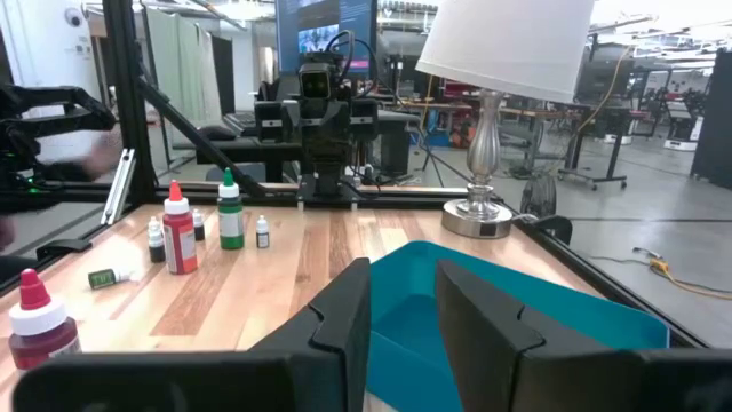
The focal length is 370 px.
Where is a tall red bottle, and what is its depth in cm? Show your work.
Position in the image: (178, 232)
Endpoints: (174, 180), (182, 273)
Size in the image = sqrt((182 - 174)^2 + (273 - 180)^2) = 93 px
Real size: about 12.1 cm
Depth = focal length * real size / size in the image = 370 * 12.1 / 93 = 48.1 cm
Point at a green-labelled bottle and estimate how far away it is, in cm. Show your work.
Position in the image: (230, 200)
Endpoints: (227, 168), (232, 248)
Size in the image = sqrt((232 - 227)^2 + (248 - 168)^2) = 80 px
Real size: about 11.8 cm
Depth = focal length * real size / size in the image = 370 * 11.8 / 80 = 54.6 cm
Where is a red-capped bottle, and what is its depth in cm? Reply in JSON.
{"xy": [44, 338], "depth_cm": 24.0}
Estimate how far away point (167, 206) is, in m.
0.455
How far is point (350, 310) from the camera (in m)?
0.073
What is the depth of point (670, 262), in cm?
262.1
